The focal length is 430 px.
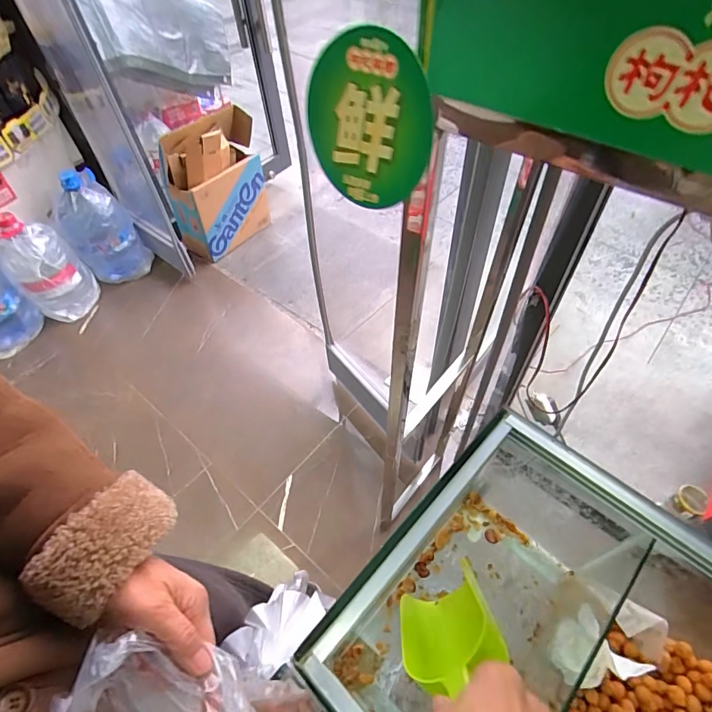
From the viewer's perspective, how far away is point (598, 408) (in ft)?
4.385

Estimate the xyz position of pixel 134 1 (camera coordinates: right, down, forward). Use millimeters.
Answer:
(-860, -1374, 1657)

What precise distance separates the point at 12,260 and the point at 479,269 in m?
1.553

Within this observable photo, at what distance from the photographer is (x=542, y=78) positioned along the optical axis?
462 mm

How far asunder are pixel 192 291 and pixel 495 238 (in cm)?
140.0

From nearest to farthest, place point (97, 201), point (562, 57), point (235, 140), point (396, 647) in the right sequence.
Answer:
point (562, 57) → point (396, 647) → point (97, 201) → point (235, 140)

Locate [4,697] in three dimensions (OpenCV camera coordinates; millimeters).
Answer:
(-231, 224, 280)

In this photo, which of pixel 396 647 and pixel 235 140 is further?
pixel 235 140

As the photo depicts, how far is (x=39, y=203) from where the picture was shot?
1.527 m

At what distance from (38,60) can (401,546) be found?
2142mm

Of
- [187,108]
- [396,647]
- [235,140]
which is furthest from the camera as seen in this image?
[187,108]

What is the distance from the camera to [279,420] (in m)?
1.563

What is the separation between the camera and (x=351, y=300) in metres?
1.728

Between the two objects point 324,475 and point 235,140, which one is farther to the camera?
point 235,140

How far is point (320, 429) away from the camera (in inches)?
60.06

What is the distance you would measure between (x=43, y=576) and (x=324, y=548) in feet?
3.211

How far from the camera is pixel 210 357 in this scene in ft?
5.421

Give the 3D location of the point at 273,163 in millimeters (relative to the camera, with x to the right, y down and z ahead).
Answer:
(-408, -949, 2103)

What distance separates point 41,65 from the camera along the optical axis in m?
1.609

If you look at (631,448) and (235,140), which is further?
(235,140)

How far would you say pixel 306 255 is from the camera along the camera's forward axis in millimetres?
1771

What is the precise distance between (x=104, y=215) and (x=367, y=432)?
126.9 cm

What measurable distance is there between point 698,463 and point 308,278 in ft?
4.562
